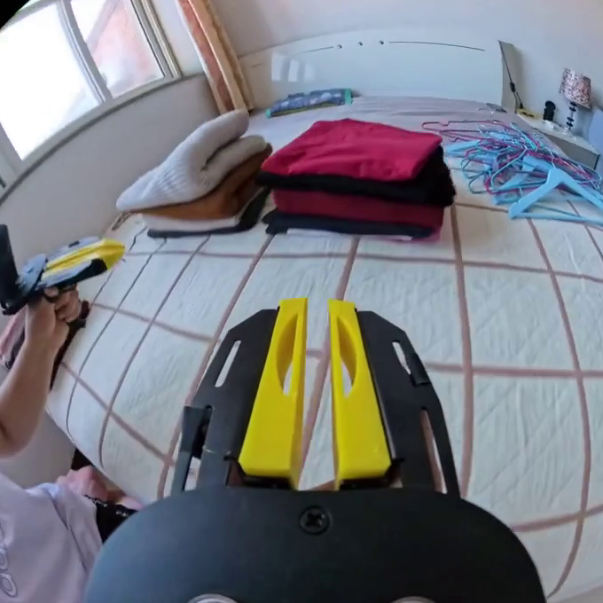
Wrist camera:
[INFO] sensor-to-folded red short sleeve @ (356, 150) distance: 16.1 inches
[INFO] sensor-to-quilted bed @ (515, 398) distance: 8.7 inches
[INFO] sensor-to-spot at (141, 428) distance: 13.1 inches
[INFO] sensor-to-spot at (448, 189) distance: 13.1 inches
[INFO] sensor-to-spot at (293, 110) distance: 56.1 inches
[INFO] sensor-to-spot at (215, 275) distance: 20.3 inches
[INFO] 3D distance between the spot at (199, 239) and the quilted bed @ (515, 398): 28.9 inches
